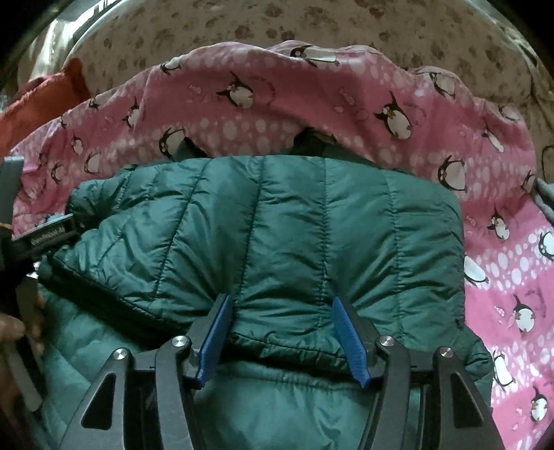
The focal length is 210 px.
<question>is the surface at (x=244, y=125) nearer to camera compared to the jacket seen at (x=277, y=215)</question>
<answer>Nope</answer>
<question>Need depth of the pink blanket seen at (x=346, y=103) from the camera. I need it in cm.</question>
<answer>18.8 cm</answer>
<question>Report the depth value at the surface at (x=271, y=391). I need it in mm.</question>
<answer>87 mm</answer>
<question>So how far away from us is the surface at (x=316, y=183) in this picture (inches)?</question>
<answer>5.7 in</answer>
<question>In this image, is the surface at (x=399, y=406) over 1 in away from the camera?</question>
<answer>Yep</answer>
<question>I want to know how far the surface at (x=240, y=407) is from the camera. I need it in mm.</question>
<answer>79 mm</answer>
